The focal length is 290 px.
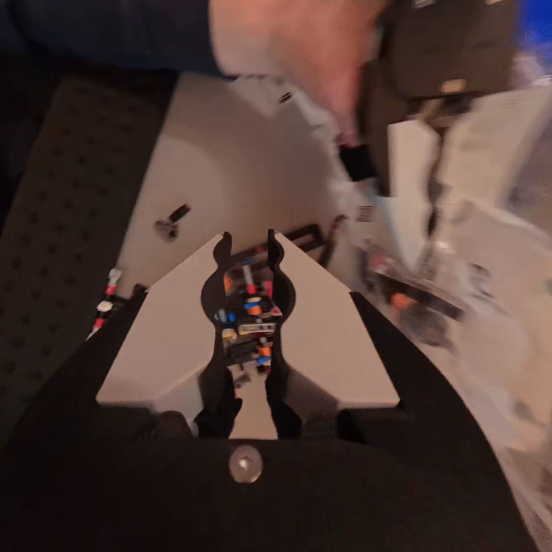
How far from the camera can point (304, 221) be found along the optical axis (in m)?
0.31

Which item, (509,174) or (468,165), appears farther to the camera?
(468,165)

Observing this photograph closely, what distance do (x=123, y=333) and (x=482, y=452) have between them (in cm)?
8.3

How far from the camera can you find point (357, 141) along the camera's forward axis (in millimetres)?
186

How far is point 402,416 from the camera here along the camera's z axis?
0.07 meters

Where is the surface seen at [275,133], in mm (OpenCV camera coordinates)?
(-2, -154, 307)

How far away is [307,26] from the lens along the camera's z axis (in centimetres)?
17.9

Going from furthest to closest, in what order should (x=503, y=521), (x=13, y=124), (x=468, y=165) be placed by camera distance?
(x=13, y=124) → (x=468, y=165) → (x=503, y=521)

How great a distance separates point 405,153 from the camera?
6.71 inches

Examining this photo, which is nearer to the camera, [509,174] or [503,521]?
[503,521]

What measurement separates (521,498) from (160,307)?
1.512 ft

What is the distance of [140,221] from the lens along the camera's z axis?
0.28 m

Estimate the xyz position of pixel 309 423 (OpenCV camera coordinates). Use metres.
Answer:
(0.006, 0.029, 0.061)

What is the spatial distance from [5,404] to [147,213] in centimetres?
20.6

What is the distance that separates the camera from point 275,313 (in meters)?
0.27

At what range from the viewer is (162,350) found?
7.3 cm

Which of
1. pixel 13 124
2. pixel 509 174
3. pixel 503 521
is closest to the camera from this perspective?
pixel 503 521

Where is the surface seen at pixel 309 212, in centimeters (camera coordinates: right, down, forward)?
(3.4, -6.9, 31.3)

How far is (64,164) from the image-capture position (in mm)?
244

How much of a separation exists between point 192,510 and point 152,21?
11.24 inches

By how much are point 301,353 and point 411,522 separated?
36 millimetres

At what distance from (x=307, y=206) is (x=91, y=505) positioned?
297 millimetres

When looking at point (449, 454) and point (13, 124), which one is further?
point (13, 124)
